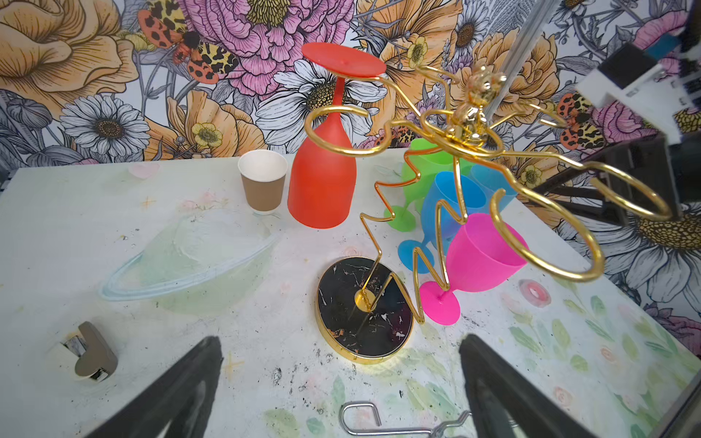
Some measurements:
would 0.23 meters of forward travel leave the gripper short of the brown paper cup yep
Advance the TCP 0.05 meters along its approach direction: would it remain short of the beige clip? yep
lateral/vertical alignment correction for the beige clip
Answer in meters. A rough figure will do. 0.26 meters left; 0.17 meters down
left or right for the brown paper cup left
